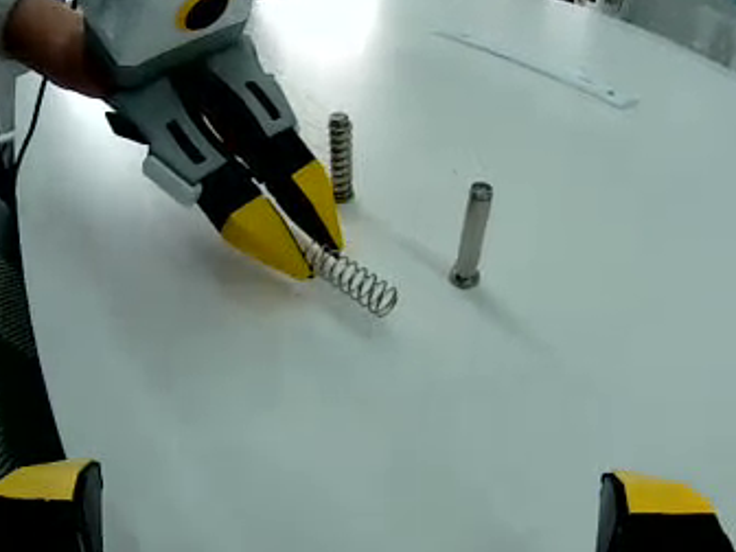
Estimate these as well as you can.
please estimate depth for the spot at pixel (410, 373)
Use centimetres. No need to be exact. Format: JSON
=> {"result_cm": 21}
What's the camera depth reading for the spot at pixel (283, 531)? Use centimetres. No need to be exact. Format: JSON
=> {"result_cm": 15}
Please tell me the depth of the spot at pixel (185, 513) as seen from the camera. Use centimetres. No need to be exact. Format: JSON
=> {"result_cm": 15}
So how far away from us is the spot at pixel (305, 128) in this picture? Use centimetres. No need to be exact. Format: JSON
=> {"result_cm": 38}
